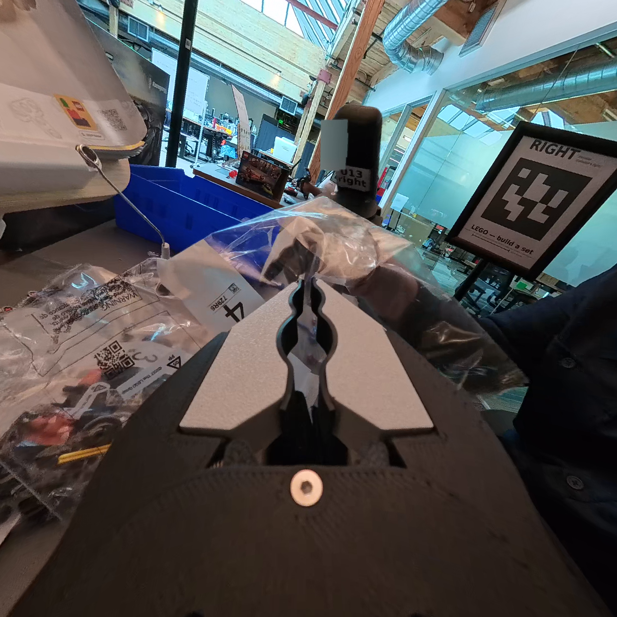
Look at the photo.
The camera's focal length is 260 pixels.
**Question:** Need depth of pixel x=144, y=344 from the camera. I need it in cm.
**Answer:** 19 centimetres.

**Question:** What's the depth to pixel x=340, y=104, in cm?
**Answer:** 334 centimetres.

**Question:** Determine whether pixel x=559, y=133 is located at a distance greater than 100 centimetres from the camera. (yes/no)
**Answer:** No.

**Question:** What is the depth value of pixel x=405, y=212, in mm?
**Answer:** 4085 millimetres.

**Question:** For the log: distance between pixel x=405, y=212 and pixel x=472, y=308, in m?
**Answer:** 1.82 metres.

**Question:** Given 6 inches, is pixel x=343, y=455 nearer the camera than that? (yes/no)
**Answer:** No.

